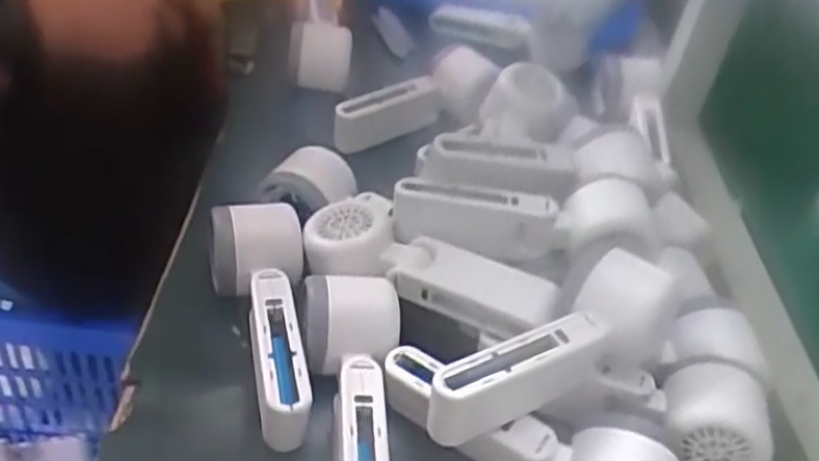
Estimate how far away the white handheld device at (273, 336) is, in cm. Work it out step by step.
Opposite edges: (261, 203), (276, 451)
True size ≈ 14.7 cm
Apparent size = √((276 - 261)² + (451 - 203)²) = 248 px
Focal length ≈ 780 px
Depth = focal length · true size / apparent size = 780 · 14.7 / 248 = 46.2 cm
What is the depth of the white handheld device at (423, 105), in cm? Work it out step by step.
Opposite edges: (336, 148), (497, 65)
True size ≈ 15.6 cm
Apparent size = √((497 - 336)² + (148 - 65)²) = 181 px
Depth = focal length · true size / apparent size = 780 · 15.6 / 181 = 67.2 cm
